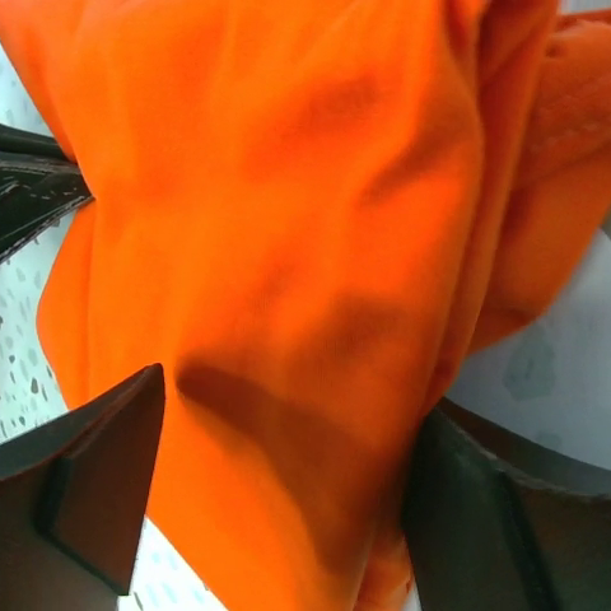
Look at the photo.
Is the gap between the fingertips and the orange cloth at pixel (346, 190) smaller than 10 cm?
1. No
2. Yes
2
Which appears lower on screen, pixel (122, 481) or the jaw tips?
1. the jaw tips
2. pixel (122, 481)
2
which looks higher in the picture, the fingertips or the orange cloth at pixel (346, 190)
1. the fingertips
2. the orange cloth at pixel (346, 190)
2
